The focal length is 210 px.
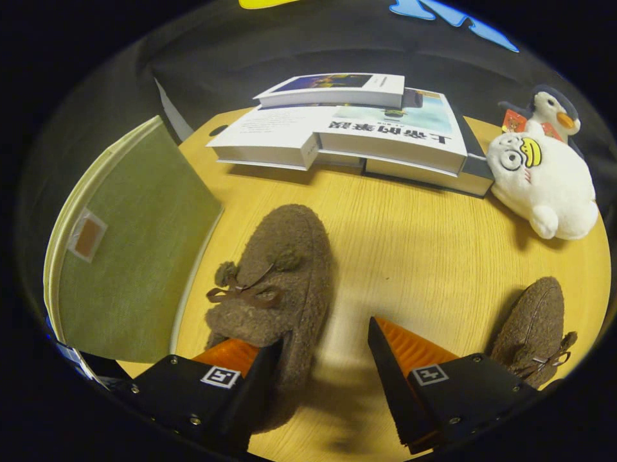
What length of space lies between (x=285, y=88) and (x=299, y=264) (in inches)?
14.12

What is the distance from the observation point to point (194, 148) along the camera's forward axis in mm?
479

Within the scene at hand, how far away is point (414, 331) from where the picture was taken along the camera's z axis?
15.0 centimetres

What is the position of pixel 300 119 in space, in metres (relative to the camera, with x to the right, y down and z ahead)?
(-0.014, -0.172, 0.247)

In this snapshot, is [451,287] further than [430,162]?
No

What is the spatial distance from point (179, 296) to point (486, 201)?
0.405 metres

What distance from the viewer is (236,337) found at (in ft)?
0.345

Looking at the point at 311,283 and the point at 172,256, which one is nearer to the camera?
the point at 311,283

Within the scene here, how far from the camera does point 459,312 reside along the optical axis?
0.144 m

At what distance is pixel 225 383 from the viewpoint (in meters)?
0.056

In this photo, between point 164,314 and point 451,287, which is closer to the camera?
point 451,287

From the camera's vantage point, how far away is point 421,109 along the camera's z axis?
0.703 feet

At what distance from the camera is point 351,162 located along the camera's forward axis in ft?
0.851

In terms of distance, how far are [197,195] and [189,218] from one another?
3.3 cm

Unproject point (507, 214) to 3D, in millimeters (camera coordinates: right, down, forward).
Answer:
(248, -28, 176)

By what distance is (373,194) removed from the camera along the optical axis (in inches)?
9.46

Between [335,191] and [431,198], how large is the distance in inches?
4.70

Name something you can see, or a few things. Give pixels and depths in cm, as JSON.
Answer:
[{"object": "tabletop", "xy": [423, 256], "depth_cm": 18.5}]
